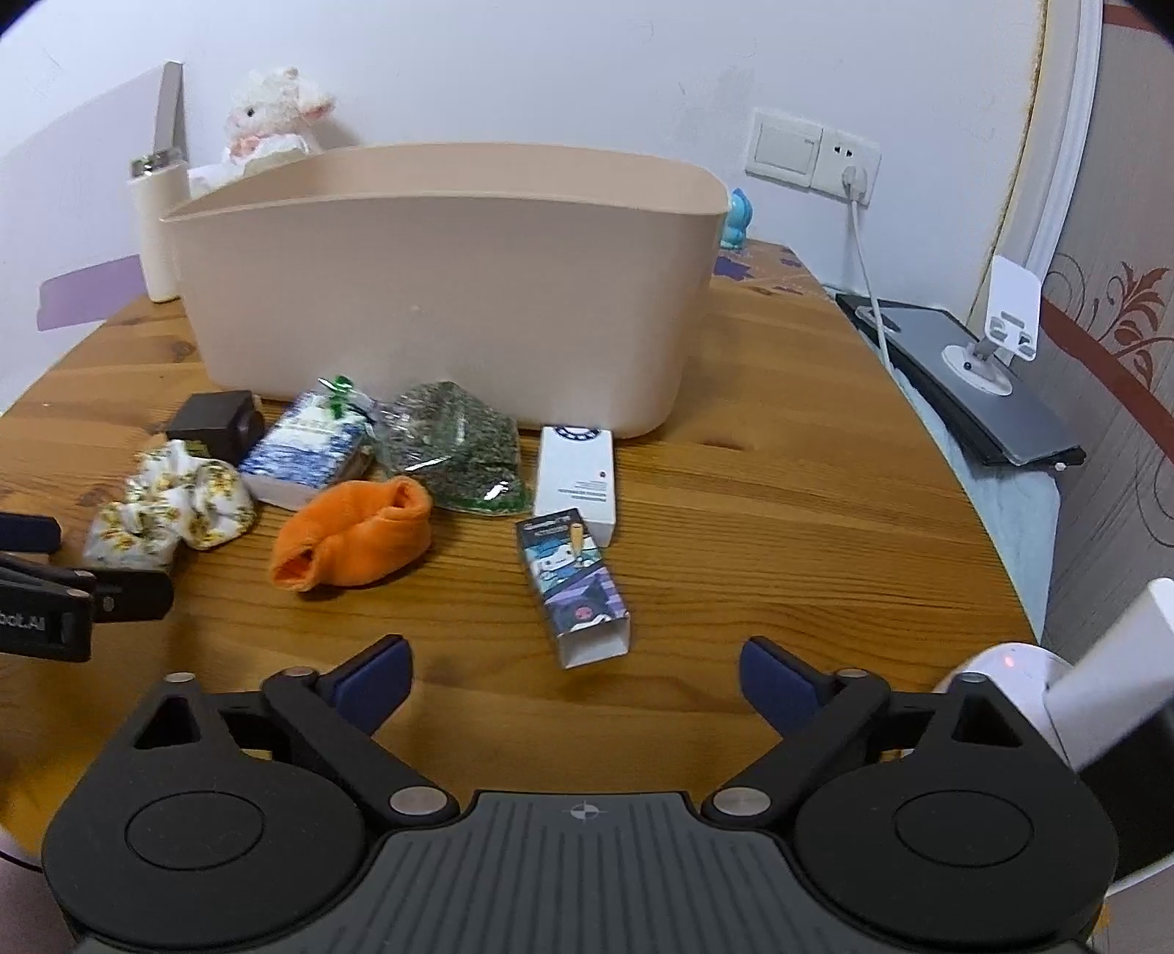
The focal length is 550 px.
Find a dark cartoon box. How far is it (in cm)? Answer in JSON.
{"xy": [577, 588], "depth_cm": 17.5}
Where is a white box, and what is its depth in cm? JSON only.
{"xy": [577, 478], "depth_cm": 22.7}
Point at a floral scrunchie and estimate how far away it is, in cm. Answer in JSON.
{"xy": [173, 511], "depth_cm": 18.4}
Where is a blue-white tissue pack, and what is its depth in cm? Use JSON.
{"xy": [309, 456], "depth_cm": 21.3}
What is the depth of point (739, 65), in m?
0.463
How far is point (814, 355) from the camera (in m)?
0.378
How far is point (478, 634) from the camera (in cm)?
18.7
